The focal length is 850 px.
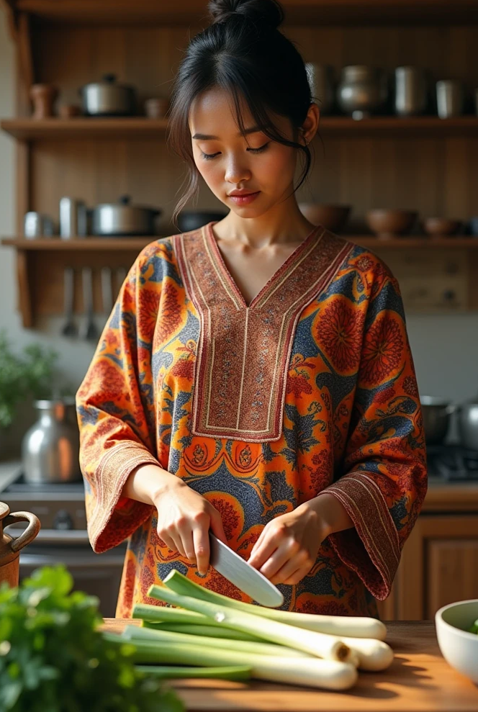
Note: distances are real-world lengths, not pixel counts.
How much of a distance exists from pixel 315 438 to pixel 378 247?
5.63 ft

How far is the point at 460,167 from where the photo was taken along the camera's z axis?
293cm

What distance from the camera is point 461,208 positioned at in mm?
2943

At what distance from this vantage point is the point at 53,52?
293 cm

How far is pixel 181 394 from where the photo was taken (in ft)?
4.24

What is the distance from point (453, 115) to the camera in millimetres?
2761

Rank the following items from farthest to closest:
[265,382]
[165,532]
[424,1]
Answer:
1. [424,1]
2. [265,382]
3. [165,532]

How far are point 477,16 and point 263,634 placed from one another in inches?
98.3

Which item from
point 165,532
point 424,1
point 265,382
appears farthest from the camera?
point 424,1

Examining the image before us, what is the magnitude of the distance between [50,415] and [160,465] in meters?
1.30

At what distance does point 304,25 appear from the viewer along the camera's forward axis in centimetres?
289

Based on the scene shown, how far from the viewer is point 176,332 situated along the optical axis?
134 cm

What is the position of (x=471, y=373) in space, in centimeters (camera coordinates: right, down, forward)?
(83, 6, 301)

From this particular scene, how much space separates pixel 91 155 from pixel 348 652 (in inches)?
94.5

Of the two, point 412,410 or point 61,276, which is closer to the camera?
point 412,410

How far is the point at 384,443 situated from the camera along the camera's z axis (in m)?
1.25

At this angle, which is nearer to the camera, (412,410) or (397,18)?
(412,410)

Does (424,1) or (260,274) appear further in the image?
(424,1)

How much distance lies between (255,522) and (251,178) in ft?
1.65

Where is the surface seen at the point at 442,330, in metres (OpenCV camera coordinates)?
(0.72, -0.09, 3.00)

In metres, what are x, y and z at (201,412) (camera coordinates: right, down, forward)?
(-0.06, 0.09, 1.29)

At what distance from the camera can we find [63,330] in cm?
298

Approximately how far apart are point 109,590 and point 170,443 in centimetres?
120
